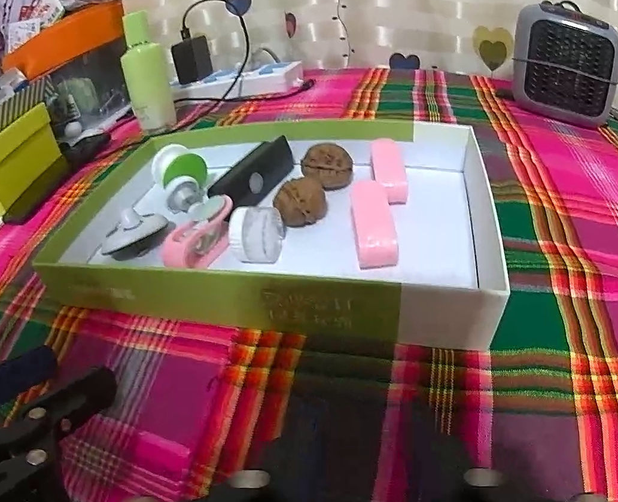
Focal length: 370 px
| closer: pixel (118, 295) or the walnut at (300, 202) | pixel (118, 295) |
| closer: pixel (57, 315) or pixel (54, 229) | pixel (57, 315) |
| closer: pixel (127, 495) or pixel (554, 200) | pixel (127, 495) |
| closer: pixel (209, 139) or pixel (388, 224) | pixel (388, 224) |
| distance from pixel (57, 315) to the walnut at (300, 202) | 164 millimetres |
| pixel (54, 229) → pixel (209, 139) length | 166 millimetres |
